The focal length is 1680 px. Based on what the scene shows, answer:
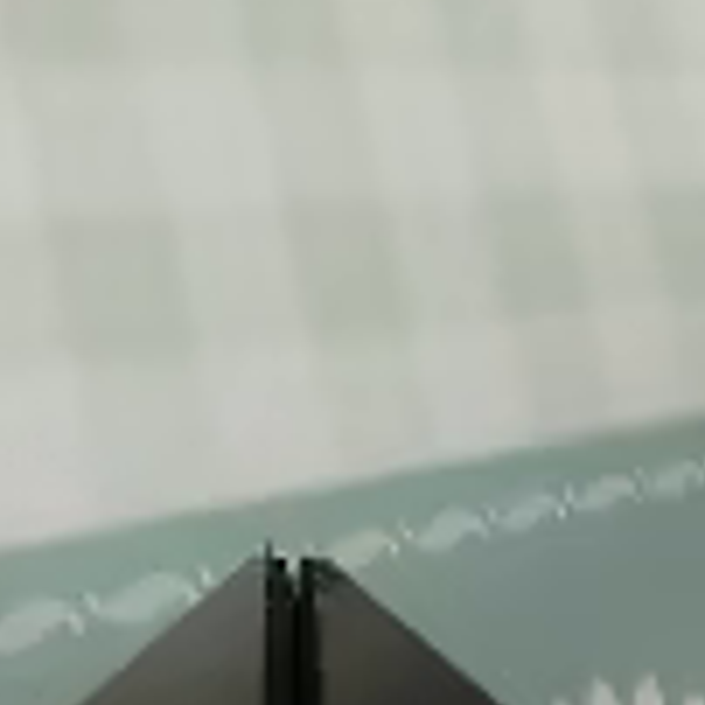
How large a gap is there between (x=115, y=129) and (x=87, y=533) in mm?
108

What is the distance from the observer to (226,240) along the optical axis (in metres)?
0.455

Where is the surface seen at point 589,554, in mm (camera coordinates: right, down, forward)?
(72, 61, 509)

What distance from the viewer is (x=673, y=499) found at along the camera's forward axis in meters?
0.537

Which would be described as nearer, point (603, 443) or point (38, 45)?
point (38, 45)

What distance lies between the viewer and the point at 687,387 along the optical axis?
21.87 inches

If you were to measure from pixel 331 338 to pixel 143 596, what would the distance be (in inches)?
3.81

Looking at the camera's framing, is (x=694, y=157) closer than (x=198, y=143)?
No

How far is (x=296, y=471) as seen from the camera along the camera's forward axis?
450 mm

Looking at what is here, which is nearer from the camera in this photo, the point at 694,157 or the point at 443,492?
the point at 443,492

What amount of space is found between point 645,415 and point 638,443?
0.011 metres

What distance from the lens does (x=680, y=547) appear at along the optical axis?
1.753 feet

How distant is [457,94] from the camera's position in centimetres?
52.2

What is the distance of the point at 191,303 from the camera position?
17.44 inches

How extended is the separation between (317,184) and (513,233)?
0.075m

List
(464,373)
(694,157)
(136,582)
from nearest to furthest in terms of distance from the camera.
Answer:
(136,582)
(464,373)
(694,157)

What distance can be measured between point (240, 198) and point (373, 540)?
0.101 m

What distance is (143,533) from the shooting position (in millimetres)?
417

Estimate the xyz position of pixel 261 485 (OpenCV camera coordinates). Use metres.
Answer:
(-0.024, 0.035, 0.443)

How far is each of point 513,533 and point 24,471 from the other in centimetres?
15.7

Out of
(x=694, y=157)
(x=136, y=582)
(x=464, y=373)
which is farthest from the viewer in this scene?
(x=694, y=157)

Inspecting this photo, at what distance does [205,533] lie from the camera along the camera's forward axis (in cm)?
42.8

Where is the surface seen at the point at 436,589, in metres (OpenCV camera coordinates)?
(0.023, 0.066, 0.469)
